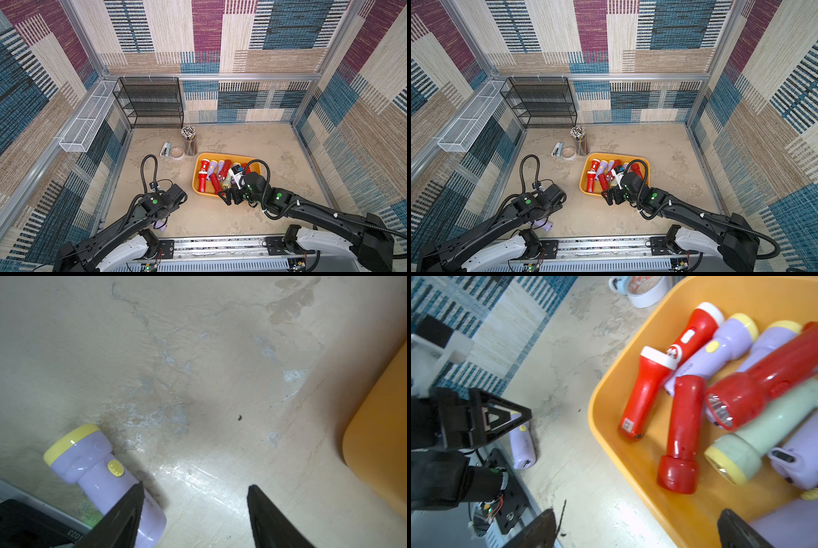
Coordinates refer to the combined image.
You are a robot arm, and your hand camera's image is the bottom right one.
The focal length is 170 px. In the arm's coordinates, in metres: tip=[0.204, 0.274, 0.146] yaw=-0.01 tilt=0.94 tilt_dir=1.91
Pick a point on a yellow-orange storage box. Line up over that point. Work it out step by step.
Yellow-orange storage box: pixel (608, 406)
Going straight down, the gripper lands at: (671, 514)
Error right in the image ≈ -0.088 m
Error up in the image ≈ 0.131 m
Image right, in the arm's axes = (cos(yaw), sin(yaw)) = (cos(-0.01), sin(-0.01)) = (1.000, -0.010)
Image up, in the arm's axes = (-sin(yaw), cos(yaw)) = (0.010, 1.000)
Move = error right × image right + error up × image up = -0.088 × (1.000, -0.010) + 0.131 × (0.010, 1.000) = (-0.087, 0.132) m
Goal = tip + move = (0.204, 0.274) + (-0.087, 0.132) = (0.117, 0.406) m
Length of the move = √((-0.087)² + 0.132²) = 0.158 m
Lined up before the move (within 0.02 m)? 0.158 ≥ 0.02, so no
